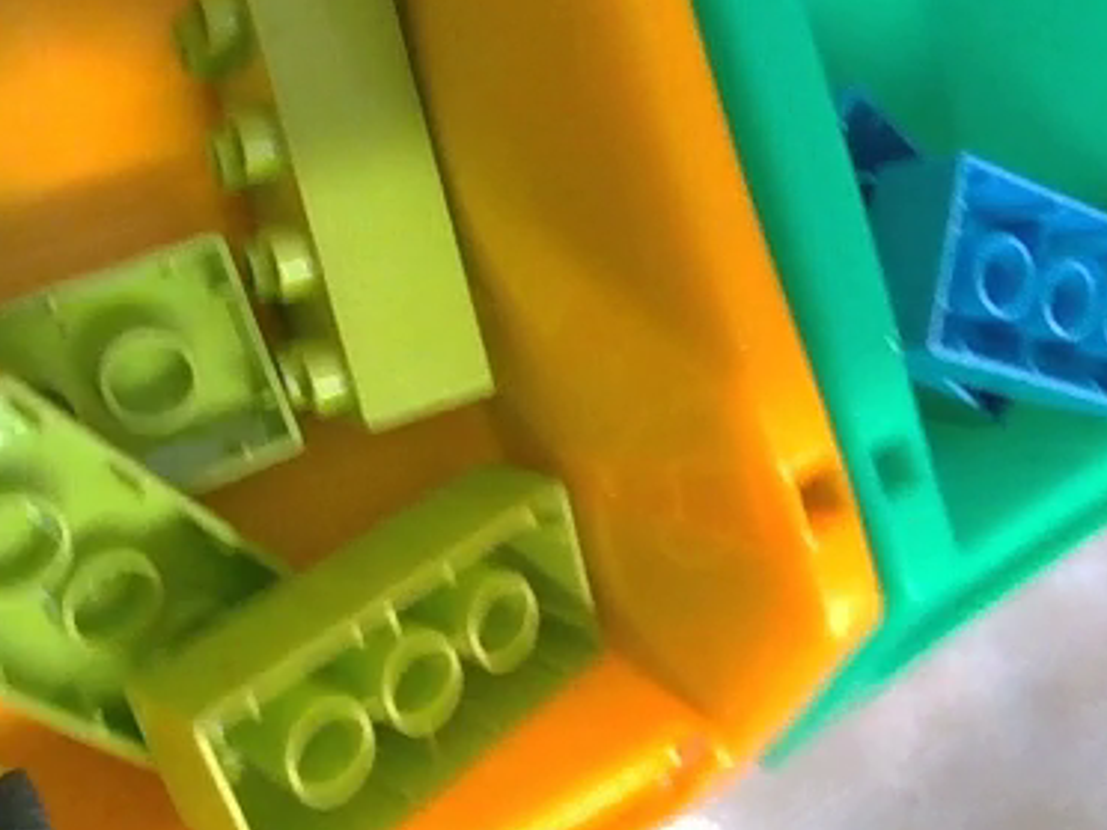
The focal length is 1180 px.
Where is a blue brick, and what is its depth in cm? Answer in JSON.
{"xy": [1034, 296], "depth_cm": 19.2}
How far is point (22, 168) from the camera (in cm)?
16.0
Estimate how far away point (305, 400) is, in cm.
16.3
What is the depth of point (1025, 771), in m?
0.268
